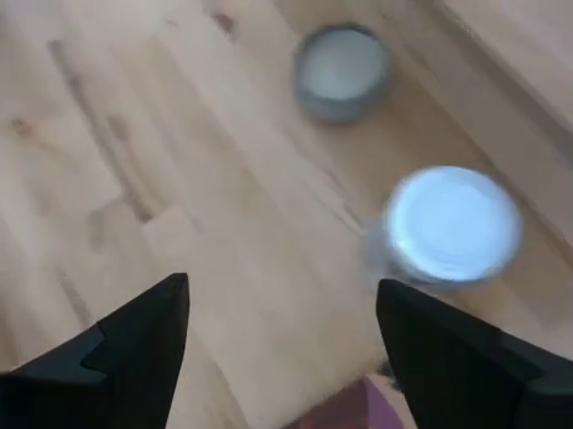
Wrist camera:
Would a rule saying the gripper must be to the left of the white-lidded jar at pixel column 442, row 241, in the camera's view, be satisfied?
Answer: yes
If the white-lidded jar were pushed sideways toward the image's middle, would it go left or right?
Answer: left
